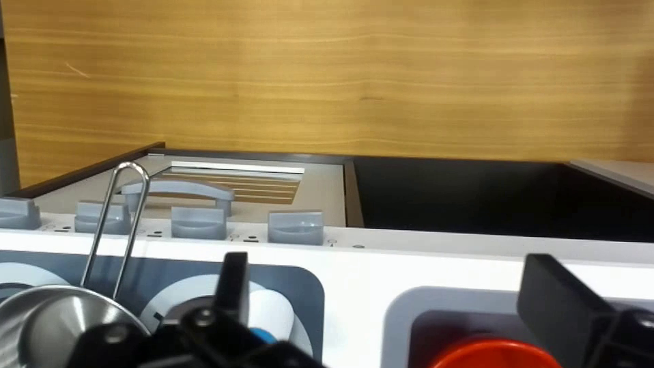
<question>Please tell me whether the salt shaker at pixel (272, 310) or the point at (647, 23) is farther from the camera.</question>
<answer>Of the salt shaker at pixel (272, 310) and the point at (647, 23), the more remote from the camera is the point at (647, 23).</answer>
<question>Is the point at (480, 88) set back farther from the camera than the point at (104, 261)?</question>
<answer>yes</answer>
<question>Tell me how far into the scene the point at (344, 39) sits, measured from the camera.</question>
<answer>The point at (344, 39) is at a depth of 744 mm.</answer>
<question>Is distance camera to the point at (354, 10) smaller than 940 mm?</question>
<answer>yes</answer>
